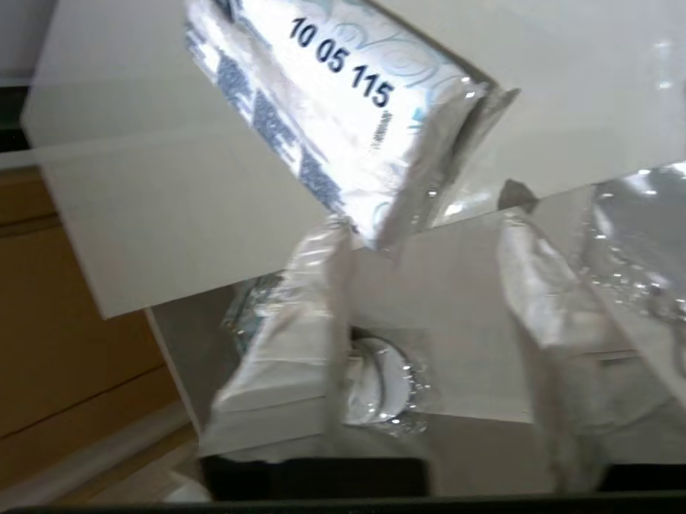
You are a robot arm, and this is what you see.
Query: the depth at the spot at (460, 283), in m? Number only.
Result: 0.488
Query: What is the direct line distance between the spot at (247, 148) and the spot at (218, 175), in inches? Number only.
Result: 2.0
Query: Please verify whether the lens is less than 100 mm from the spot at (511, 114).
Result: No
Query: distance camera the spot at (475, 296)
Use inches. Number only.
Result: 18.8
